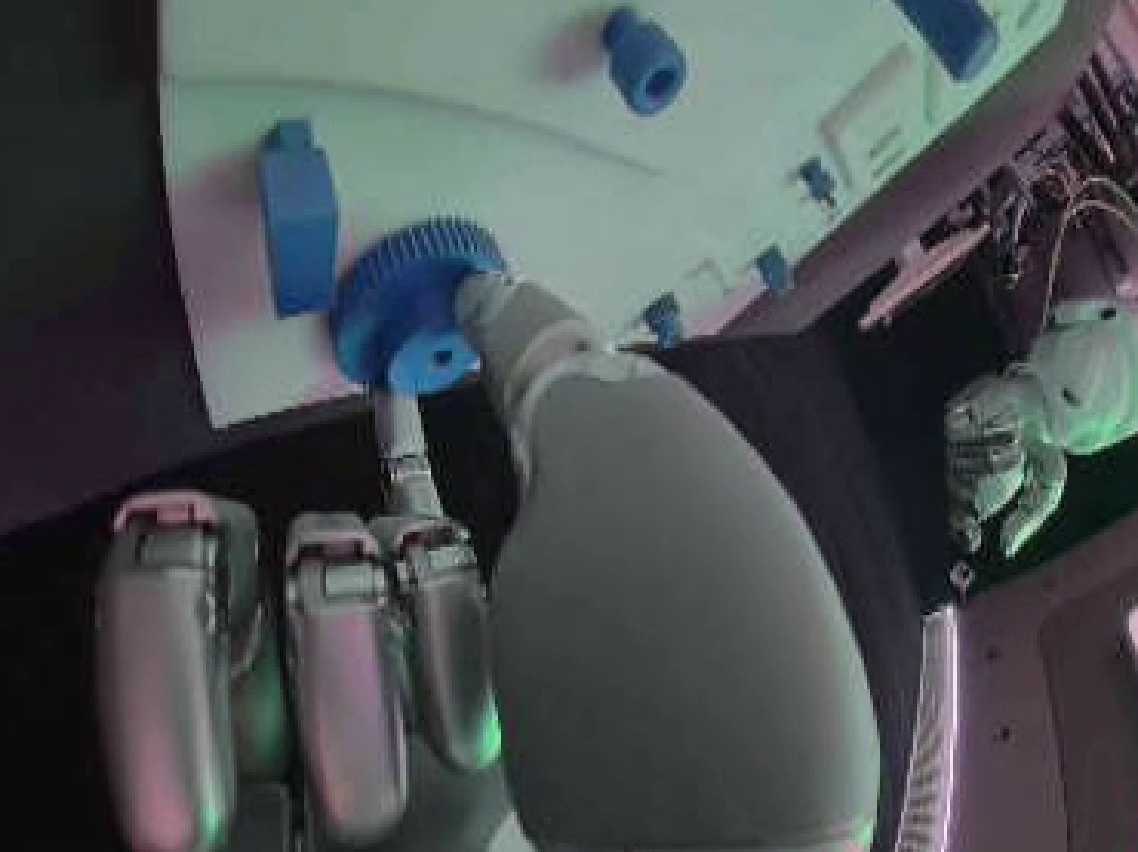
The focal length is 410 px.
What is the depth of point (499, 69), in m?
0.061
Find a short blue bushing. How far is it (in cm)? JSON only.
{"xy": [647, 59], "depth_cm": 5.7}
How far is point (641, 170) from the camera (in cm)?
12.4
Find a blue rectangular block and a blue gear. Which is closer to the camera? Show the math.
Blue rectangular block: at (299, 213), depth ≈ 5.7 cm
Blue gear: at (413, 299), depth ≈ 11.3 cm
Comparison: 5.7 < 11.3
Answer: blue rectangular block
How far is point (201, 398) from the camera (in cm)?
11.9
